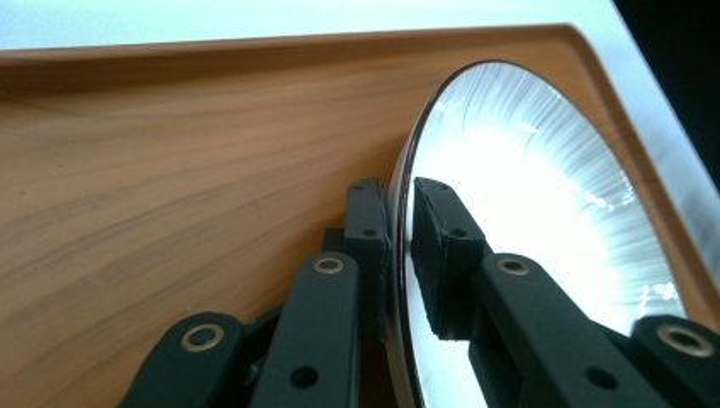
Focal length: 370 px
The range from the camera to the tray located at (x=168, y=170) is 0.091 meters.
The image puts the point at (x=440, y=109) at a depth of 0.138 meters.
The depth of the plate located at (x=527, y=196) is 0.172 meters.
